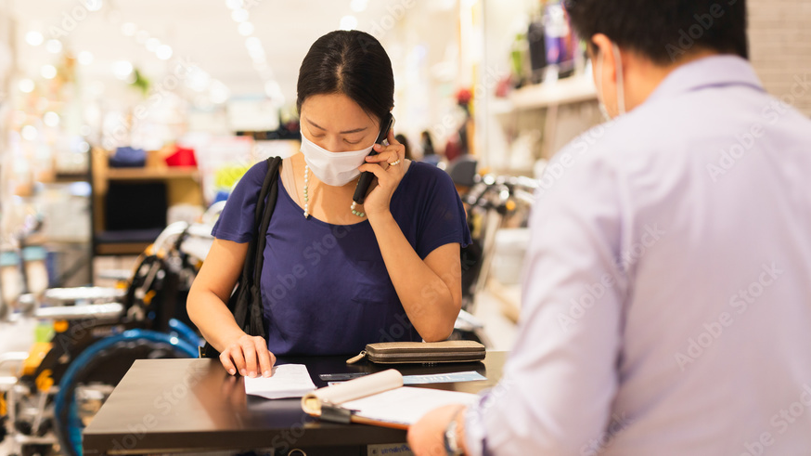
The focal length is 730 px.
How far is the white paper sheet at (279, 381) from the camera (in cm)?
140.8
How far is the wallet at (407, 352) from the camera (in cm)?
158.0
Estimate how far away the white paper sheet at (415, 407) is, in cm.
128.4
